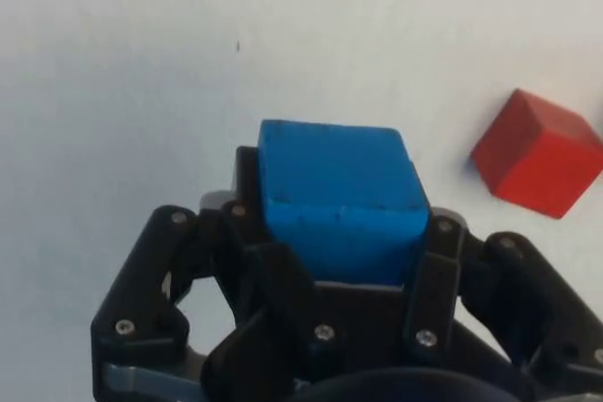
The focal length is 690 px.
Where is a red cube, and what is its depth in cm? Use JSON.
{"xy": [539, 168], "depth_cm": 39.7}
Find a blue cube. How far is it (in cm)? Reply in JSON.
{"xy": [340, 194], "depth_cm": 18.2}
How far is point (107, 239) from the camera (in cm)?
49.4
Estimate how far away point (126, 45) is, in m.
0.40
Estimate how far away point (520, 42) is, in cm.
40.0
